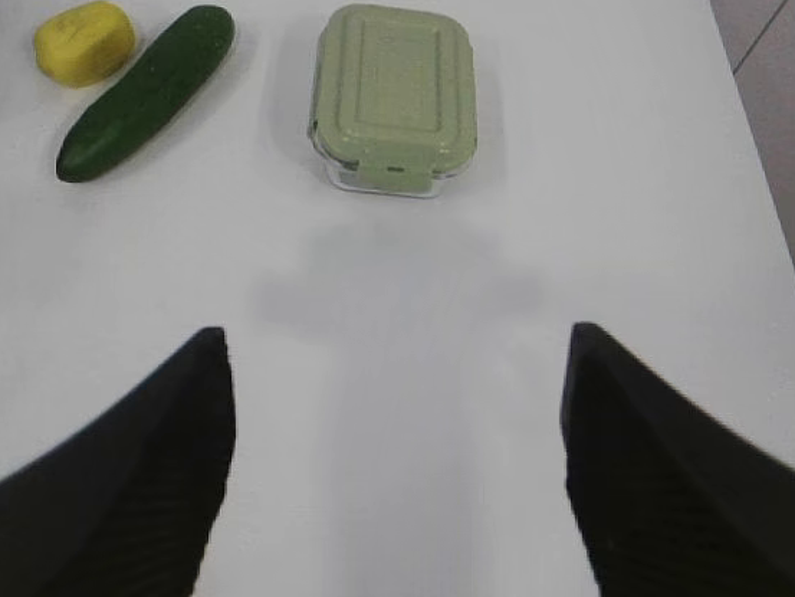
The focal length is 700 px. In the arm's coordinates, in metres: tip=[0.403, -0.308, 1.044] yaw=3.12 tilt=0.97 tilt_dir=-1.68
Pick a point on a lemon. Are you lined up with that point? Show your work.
Lemon: pixel (85, 43)
Where the gripper would land if lowered vertically: (316, 560)
Error right in the image ≈ -0.169 m
Error up in the image ≈ 0.309 m
Image right, in the arm's axes = (cos(yaw), sin(yaw)) = (cos(3.12), sin(3.12)) = (-1.000, 0.022)
Image up, in the arm's axes = (-sin(yaw), cos(yaw)) = (-0.022, -1.000)
Move = error right × image right + error up × image up = -0.169 × (-1.000, 0.022) + 0.309 × (-0.022, -1.000) = (0.162, -0.313) m
Target = tip + move = (0.403, -0.308) + (0.162, -0.313) = (0.565, -0.621) m
Distance to move = √(0.162² + (-0.313)²) = 0.352 m
Lined up (within 0.02 m)? 0.352 ≥ 0.02, so no
